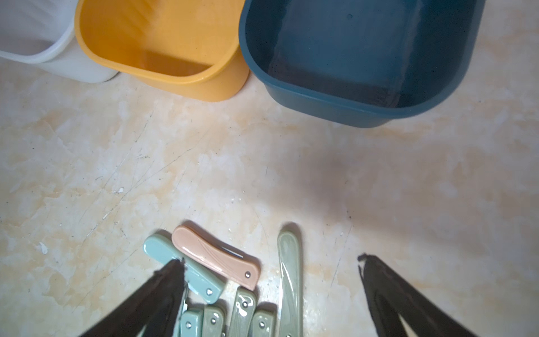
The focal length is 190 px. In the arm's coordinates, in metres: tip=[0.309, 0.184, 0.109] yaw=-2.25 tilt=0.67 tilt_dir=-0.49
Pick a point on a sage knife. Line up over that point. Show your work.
Sage knife: at (288, 277)
Spot straight below the gripper: (284, 241)
Offset right in the image ≈ 0.004 m
Offset up in the image ≈ -0.033 m
Image right, in the arm's axes = (cos(yaw), sin(yaw)) = (cos(-2.25), sin(-2.25)) = (-0.628, -0.778)
Image up, in the arm's axes = (-sin(yaw), cos(yaw)) = (0.778, -0.628)
Move = offset right * image right + offset up * image up = 0.004 * (-0.628, -0.778) + (-0.033) * (0.778, -0.628) = (-0.028, 0.018) m
Goal = tip + move = (0.309, 0.184) + (-0.028, 0.018) = (0.281, 0.202) m
Length of the move = sqrt((-0.028)^2 + 0.018^2) = 0.033 m
Lined up already (within 0.02 m)? 0.033 >= 0.02, so no
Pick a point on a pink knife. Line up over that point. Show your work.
Pink knife: at (215, 256)
Spot straight below the gripper: (284, 241)
Offset right in the image ≈ -0.071 m
Offset up in the image ≈ -0.016 m
Image right, in the arm's axes = (cos(yaw), sin(yaw)) = (cos(-2.25), sin(-2.25)) = (-0.628, -0.778)
Image up, in the arm's axes = (-sin(yaw), cos(yaw)) = (0.778, -0.628)
Move = offset right * image right + offset up * image up = -0.071 * (-0.628, -0.778) + (-0.016) * (0.778, -0.628) = (0.032, 0.065) m
Goal = tip + move = (0.309, 0.184) + (0.032, 0.065) = (0.341, 0.249) m
Length of the move = sqrt(0.032^2 + 0.065^2) = 0.072 m
Lined up already (within 0.02 m)? 0.072 >= 0.02, so no
